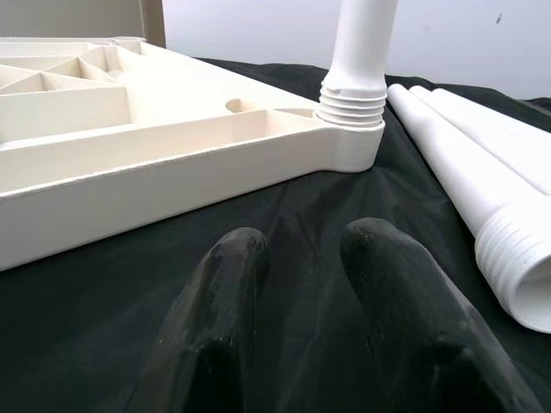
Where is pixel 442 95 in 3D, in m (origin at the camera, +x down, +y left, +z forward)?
(-0.120, -0.187, 0.387)

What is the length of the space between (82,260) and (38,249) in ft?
0.055

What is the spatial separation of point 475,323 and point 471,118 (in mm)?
274

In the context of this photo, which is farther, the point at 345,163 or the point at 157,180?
the point at 345,163

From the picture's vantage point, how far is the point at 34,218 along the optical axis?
0.132 meters

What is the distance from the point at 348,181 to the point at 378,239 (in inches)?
5.86

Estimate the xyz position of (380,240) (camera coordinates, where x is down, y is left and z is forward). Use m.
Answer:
(0.009, -0.024, 0.080)

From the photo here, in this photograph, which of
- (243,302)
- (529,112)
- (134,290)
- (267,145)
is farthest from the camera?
(529,112)

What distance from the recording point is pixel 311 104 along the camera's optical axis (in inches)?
9.92

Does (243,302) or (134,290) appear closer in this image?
(243,302)

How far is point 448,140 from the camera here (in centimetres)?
23.2

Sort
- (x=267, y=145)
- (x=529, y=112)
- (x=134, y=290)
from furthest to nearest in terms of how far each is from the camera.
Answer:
(x=529, y=112) → (x=267, y=145) → (x=134, y=290)

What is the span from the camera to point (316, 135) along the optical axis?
0.213 metres

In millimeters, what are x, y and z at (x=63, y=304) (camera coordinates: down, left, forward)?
(38, 78, 127)

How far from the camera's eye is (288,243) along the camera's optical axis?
0.164 meters

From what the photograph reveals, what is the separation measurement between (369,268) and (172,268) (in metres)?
0.093

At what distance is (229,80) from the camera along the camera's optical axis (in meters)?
0.288

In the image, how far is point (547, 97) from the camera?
51.0cm

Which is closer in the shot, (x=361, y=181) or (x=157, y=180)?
(x=157, y=180)

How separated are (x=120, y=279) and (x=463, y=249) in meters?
0.157

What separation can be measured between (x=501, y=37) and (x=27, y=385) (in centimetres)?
63.0

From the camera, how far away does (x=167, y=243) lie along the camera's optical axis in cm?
15.8

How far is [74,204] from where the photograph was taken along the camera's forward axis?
13.8 cm
